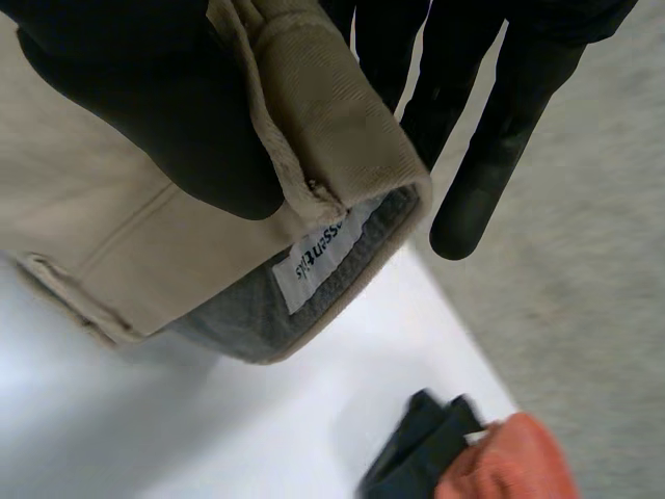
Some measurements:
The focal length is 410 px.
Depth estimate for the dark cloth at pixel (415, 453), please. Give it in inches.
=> Roughly 13.3 in.
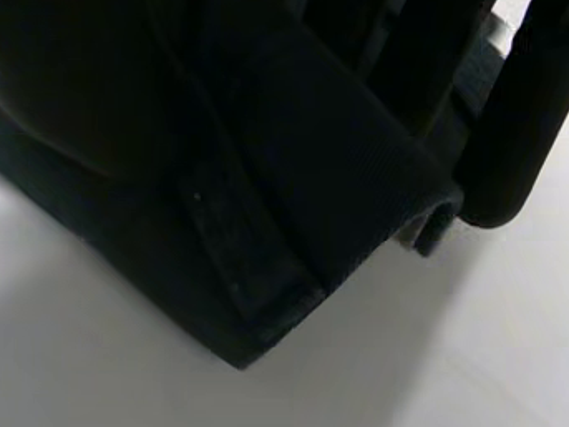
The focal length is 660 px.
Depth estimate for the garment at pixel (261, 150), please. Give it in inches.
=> Roughly 4.2 in.
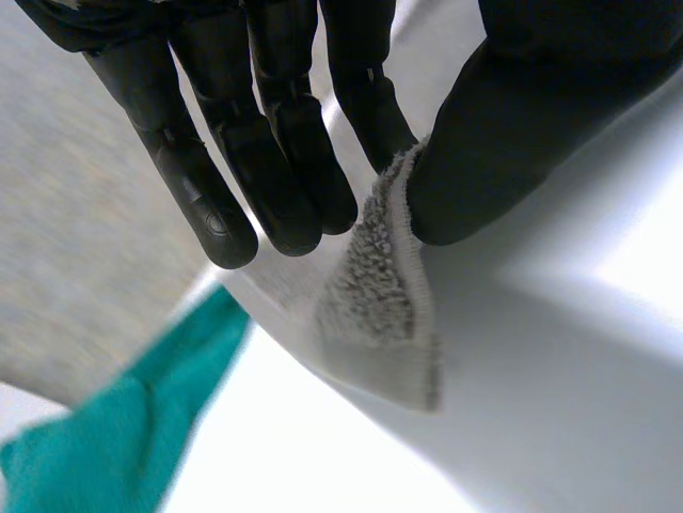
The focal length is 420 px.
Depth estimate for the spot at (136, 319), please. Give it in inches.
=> Roughly 23.7 in.
